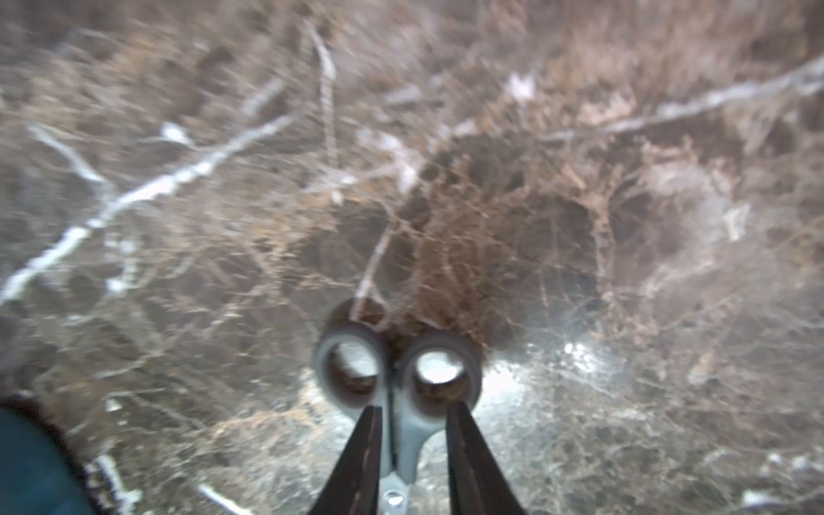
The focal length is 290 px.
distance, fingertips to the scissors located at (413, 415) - 1.3 cm
